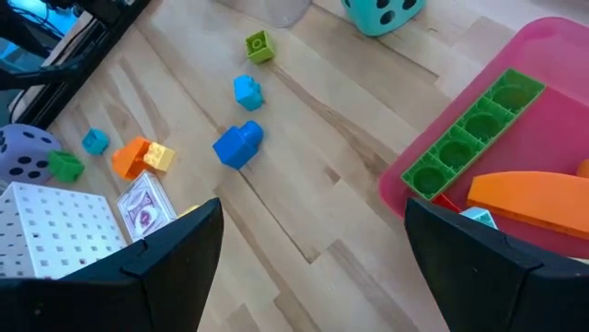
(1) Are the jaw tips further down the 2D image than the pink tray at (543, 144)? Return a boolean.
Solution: True.
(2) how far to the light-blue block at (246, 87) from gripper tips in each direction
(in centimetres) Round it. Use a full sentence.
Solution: Getting the fingertips onto the light-blue block at (246, 87) requires moving 7cm to the left, 2cm up and 28cm forward.
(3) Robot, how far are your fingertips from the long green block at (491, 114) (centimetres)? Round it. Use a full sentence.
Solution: The gap between the jaw tips and the long green block at (491, 114) is about 22cm.
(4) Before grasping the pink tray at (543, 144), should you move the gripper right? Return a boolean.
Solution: true
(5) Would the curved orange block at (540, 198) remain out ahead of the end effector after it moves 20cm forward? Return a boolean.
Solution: false
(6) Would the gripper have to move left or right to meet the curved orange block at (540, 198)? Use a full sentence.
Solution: Relative to my fingers, the curved orange block at (540, 198) is on my right.
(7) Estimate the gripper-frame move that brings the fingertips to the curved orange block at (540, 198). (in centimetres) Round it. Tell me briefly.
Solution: Go 17cm to the right, 4cm down and 10cm forward.
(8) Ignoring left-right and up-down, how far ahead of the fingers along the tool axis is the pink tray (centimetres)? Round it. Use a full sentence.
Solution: The axial distance from the jaws to the pink tray is 15cm.
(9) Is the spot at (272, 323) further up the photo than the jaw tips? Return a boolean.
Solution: False.
